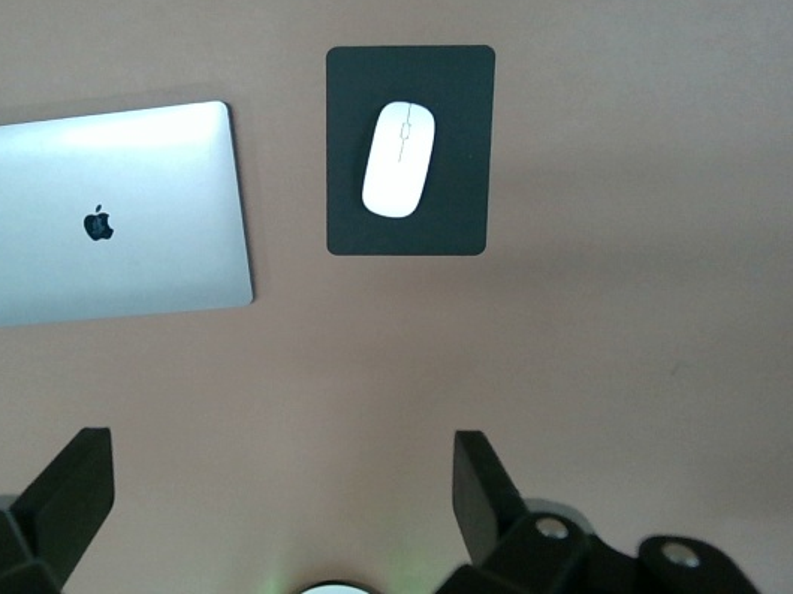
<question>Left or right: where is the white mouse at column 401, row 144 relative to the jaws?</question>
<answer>For the white mouse at column 401, row 144, it's right.</answer>
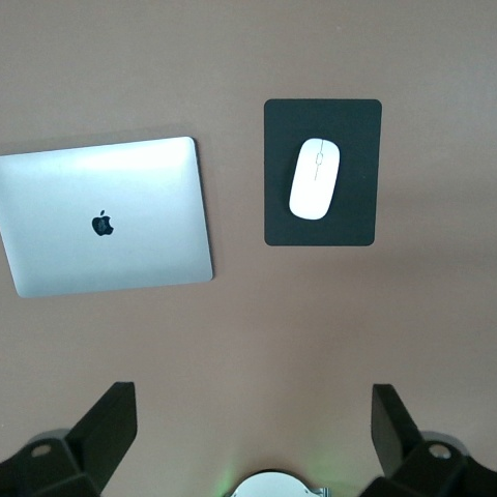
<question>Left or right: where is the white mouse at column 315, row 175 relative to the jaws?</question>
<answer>For the white mouse at column 315, row 175, it's right.</answer>
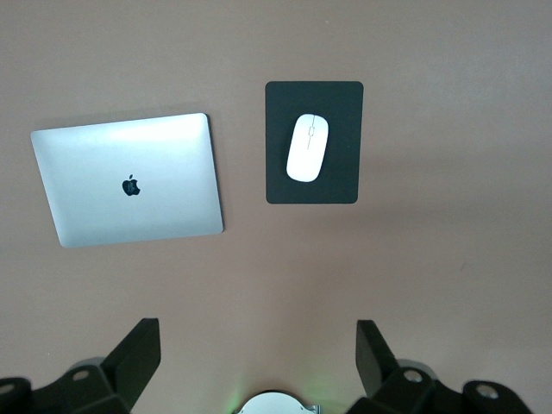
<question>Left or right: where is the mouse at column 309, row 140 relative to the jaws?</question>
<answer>For the mouse at column 309, row 140, it's right.</answer>
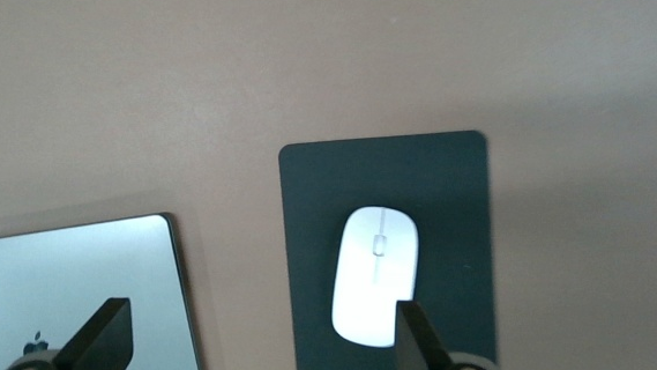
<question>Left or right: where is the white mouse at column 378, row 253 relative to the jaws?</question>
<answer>For the white mouse at column 378, row 253, it's right.</answer>
